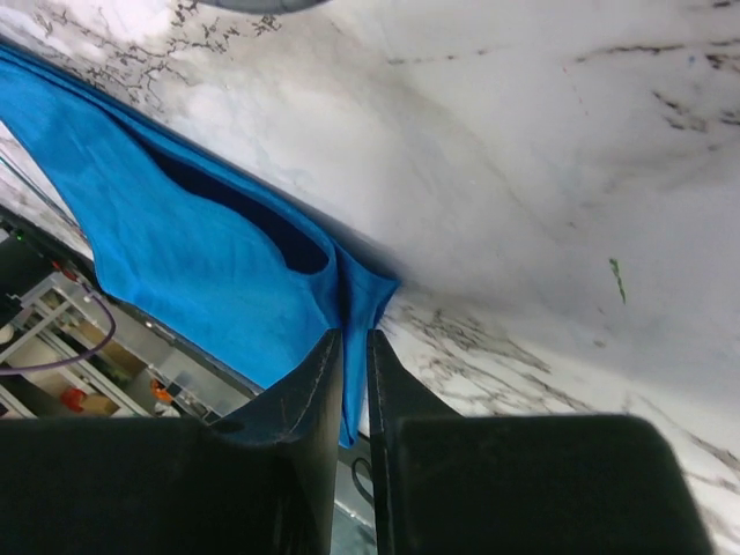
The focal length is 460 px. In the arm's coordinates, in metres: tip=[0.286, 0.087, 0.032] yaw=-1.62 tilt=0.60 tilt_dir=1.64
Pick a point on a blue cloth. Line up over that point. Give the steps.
Blue cloth: pixel (197, 245)
Where the gripper would land: (378, 309)
Error right in the picture ~ -0.109 m
Error up in the picture ~ -0.039 m (measured parallel to the ground, though from here the point appears above the landing spot)
Picture right, in the arm's axes = (cos(yaw), sin(yaw)) = (cos(-1.62), sin(-1.62)) = (-0.049, -0.999)
Picture up, in the arm's axes = (-sin(yaw), cos(yaw)) = (0.999, -0.049)
Move = error right * picture right + error up * picture up = -0.109 * (-0.049, -0.999) + (-0.039) * (0.999, -0.049) = (-0.034, 0.111) m
New position = tip + move = (0.286, 0.087) + (-0.034, 0.111) = (0.252, 0.198) m
Distance to move = sqrt((-0.034)**2 + 0.111**2) = 0.116 m
Lined up to begin with (within 0.02 m)? 0.116 >= 0.02, so no
